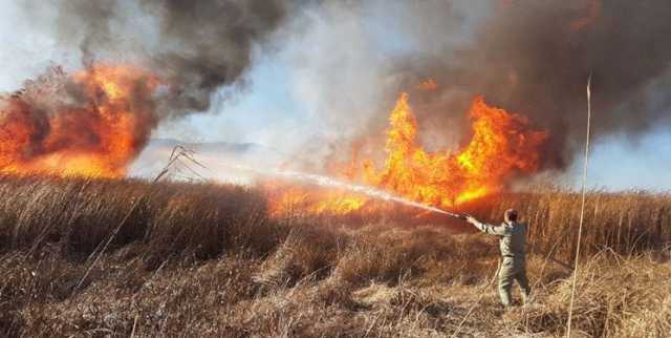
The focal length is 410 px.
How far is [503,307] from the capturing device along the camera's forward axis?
5.74m

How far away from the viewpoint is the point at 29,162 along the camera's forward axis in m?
13.3

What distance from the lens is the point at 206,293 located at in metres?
5.32

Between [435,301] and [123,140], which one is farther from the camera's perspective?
[123,140]

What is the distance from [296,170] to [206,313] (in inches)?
686

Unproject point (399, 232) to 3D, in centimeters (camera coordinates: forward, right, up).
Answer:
(1104, 172, -169)

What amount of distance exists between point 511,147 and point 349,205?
6.63m

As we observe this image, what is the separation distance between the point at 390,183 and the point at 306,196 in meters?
3.31

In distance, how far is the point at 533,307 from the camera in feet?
16.7

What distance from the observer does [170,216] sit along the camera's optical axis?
8203 mm

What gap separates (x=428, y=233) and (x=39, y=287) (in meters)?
8.80

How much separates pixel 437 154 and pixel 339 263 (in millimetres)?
9778

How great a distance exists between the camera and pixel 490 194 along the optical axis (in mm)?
14875

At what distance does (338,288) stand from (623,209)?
855cm

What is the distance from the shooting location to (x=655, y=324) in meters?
4.06

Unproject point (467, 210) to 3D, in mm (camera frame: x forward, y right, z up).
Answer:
(14414, 4578, -1441)

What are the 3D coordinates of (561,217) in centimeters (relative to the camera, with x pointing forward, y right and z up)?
(988, 539, -116)

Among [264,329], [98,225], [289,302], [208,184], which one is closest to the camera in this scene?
[264,329]

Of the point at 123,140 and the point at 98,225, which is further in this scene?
the point at 123,140

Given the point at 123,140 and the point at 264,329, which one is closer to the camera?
the point at 264,329

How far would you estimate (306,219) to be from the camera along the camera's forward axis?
10.2 m

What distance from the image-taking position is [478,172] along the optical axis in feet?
50.5

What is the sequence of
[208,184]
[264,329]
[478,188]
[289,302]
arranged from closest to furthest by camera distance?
[264,329] < [289,302] < [208,184] < [478,188]
